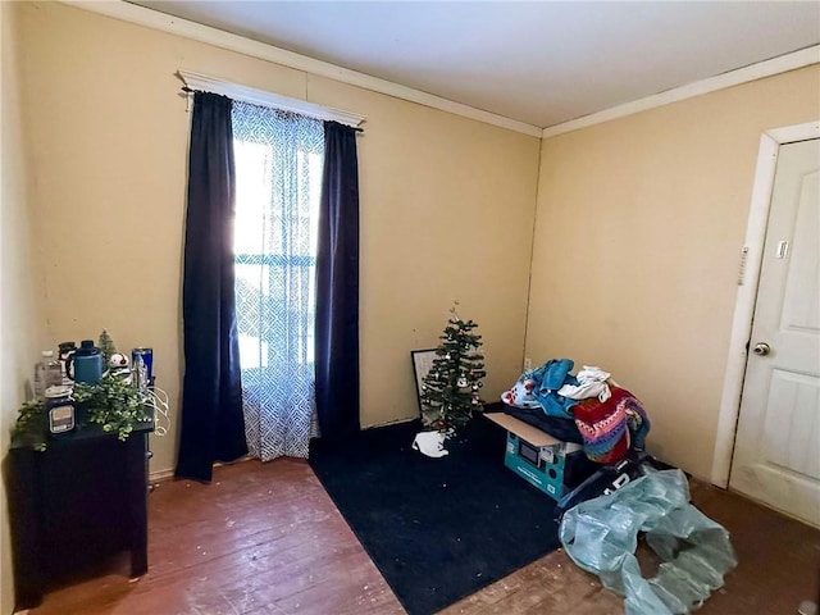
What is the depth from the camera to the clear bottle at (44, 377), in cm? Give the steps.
Edge pixels: (45, 351), (39, 398)
Physical size parallel to the image plane ≈ 21.9 cm
Apparent size = √((45 - 39)² + (398 - 351)²) = 47 px
Focal length ≈ 400 px
Depth = focal length · physical size / apparent size = 400 · 21.9 / 47 = 186.4 cm
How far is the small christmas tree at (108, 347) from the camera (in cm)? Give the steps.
Edge pixels: (101, 331), (109, 366)
Physical size parallel to the image plane ≈ 17.2 cm
Apparent size = √((109 - 101)² + (366 - 331)²) = 36 px
Depth = focal length · physical size / apparent size = 400 · 17.2 / 36 = 191.1 cm
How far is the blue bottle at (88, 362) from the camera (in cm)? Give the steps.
Edge pixels: (85, 339), (86, 384)
Physical size parallel to the image plane ≈ 18.9 cm
Apparent size = √((86 - 85)² + (384 - 339)²) = 45 px
Depth = focal length · physical size / apparent size = 400 · 18.9 / 45 = 168.0 cm
